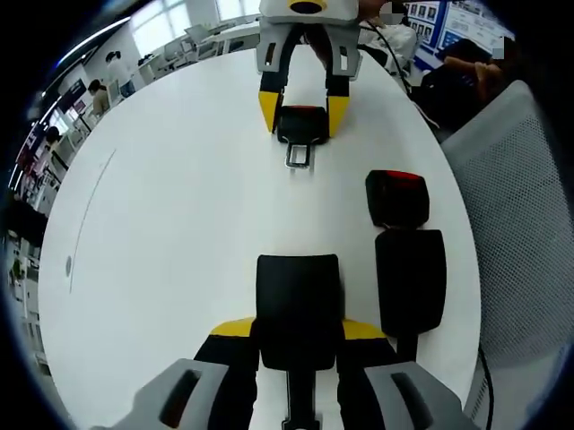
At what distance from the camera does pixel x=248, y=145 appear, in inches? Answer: 7.3 in
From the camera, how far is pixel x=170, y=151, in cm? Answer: 19.2 cm
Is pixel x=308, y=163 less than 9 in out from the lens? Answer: yes
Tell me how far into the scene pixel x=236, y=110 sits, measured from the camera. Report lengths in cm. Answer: 21.3 cm
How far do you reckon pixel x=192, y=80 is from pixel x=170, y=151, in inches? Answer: 10.7 in
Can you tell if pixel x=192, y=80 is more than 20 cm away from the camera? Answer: yes
